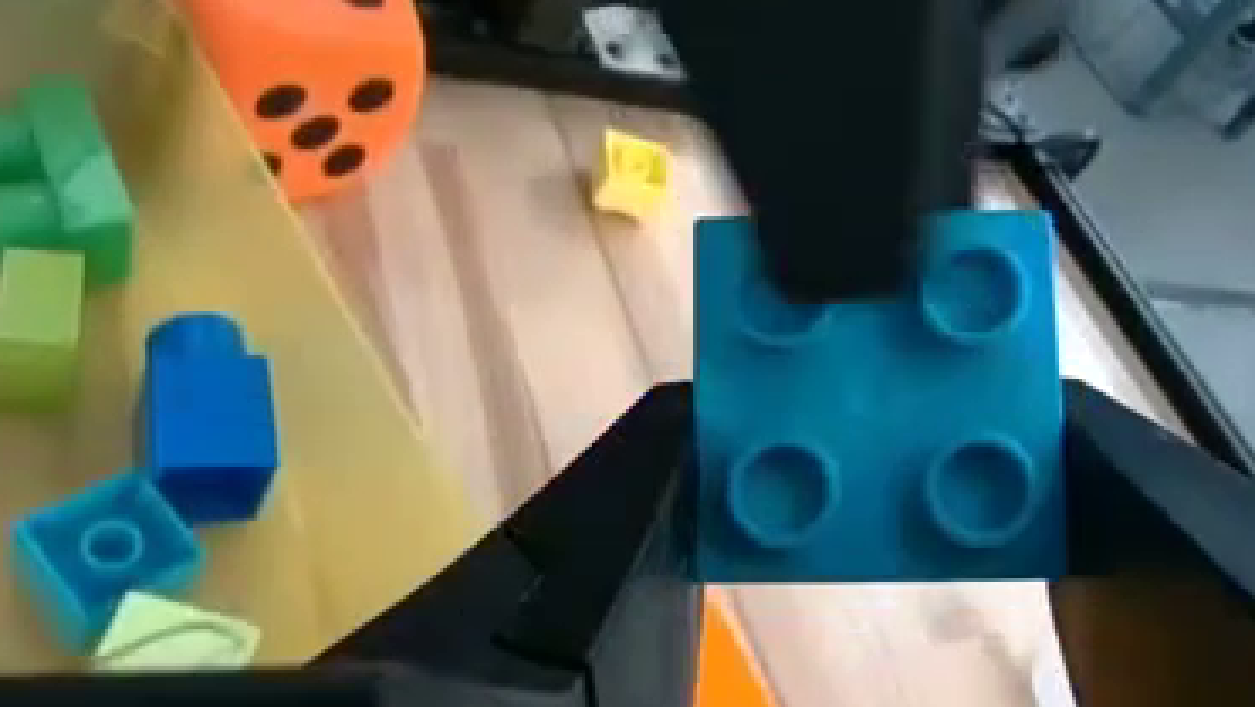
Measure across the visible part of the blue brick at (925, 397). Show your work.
Real size ≈ 3.0 cm
Opposite edges: (698, 401), (1060, 395)
Size in pixels = √((1060 - 698)² + (401 - 395)²) = 362 px
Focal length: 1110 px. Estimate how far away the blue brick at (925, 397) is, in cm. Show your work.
Depth = focal length · real size / size in pixels = 1110 · 3.0 / 362 = 9.2 cm
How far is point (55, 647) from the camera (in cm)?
27.5
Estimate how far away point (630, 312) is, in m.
0.466
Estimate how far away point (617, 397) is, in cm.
43.2
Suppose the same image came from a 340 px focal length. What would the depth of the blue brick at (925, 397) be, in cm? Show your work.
Depth = focal length · real size / size in pixels = 340 · 3.0 / 362 = 2.8 cm
